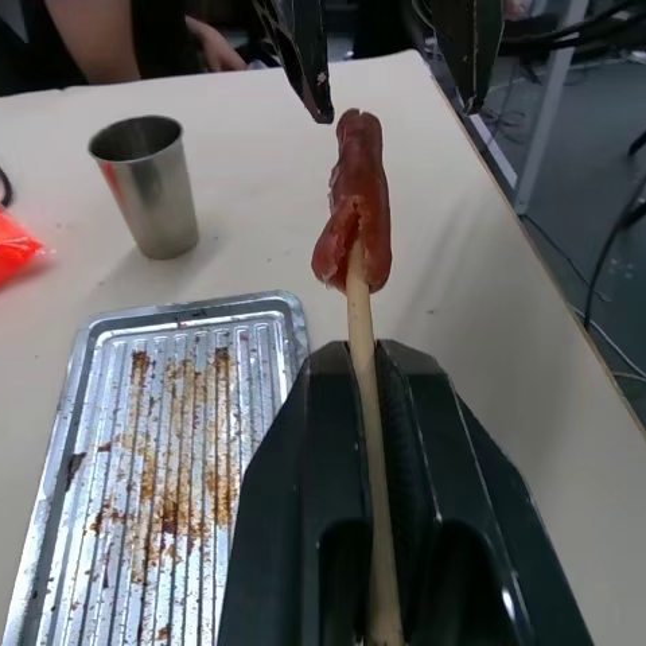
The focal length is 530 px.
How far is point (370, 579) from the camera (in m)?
0.067
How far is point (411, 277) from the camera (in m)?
0.342
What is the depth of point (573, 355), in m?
0.289
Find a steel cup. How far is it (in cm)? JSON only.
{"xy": [147, 185], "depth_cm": 32.8}
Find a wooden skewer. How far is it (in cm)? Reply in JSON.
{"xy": [358, 315], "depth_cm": 10.0}
